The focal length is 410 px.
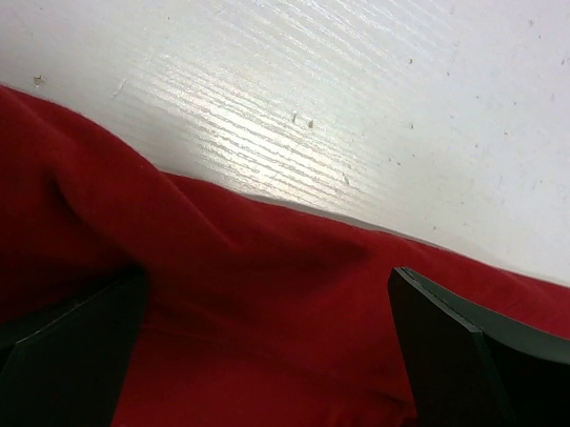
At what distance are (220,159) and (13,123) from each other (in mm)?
66

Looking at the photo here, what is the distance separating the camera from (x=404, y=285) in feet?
0.436

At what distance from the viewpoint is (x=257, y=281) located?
0.167 meters

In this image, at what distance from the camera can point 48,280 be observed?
0.142m

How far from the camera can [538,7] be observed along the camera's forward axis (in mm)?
205

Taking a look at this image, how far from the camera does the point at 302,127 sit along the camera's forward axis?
166 mm

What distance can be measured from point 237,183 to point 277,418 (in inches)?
4.43

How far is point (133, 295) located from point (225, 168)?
2.22 inches

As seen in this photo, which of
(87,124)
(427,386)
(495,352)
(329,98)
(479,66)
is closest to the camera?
(495,352)

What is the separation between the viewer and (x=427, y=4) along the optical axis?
177mm

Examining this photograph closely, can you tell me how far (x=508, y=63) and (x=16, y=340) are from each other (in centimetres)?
22.8

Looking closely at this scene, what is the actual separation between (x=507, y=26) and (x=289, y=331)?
0.578 ft

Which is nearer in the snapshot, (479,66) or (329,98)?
(329,98)

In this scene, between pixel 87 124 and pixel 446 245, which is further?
pixel 446 245

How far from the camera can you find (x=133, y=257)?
0.483 ft

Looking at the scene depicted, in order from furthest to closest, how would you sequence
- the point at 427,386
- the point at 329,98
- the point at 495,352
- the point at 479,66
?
the point at 479,66, the point at 329,98, the point at 427,386, the point at 495,352

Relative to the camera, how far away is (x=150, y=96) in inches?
5.52

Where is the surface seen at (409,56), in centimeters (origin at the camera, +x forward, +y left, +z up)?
(18.0, -5.3, 6.7)

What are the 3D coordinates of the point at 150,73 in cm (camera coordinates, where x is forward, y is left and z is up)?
(13.9, 4.5, 4.7)

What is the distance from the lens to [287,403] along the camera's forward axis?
0.625 feet

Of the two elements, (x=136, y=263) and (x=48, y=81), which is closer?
(x=48, y=81)

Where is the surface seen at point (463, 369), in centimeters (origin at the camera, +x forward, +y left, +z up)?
(8.9, -3.9, -3.4)

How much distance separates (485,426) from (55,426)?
0.305 ft
